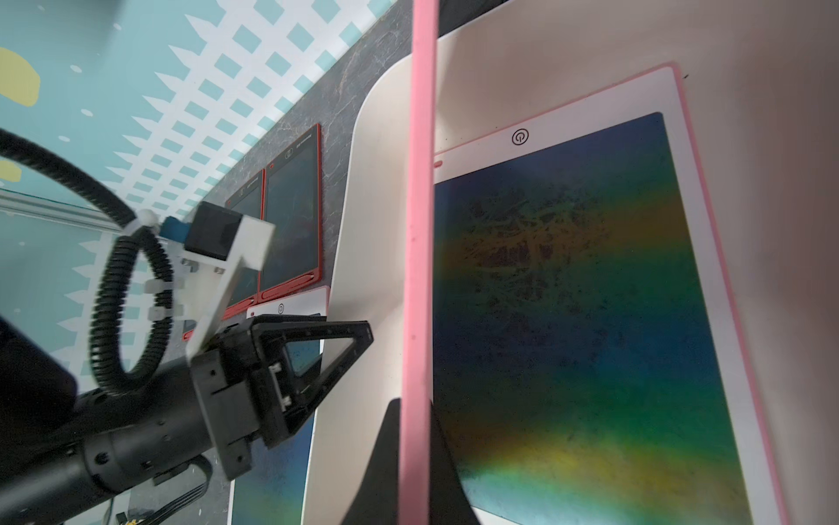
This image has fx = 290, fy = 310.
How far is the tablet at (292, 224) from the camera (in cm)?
42.2
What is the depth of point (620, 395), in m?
0.17
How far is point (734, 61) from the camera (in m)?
0.17
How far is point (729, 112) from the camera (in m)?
0.17
